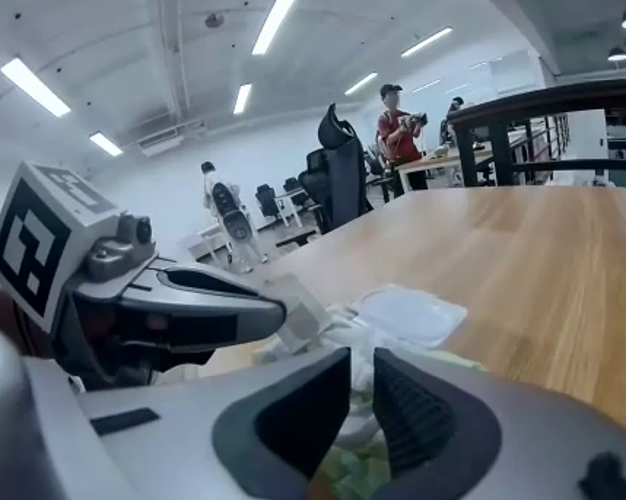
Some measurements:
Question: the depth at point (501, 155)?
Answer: 56.8 cm

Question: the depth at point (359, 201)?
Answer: 83.0 cm

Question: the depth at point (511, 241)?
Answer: 25.3 cm

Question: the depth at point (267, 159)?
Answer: 541.9 cm

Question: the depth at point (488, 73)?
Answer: 286.0 cm

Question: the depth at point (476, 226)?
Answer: 34.0 cm

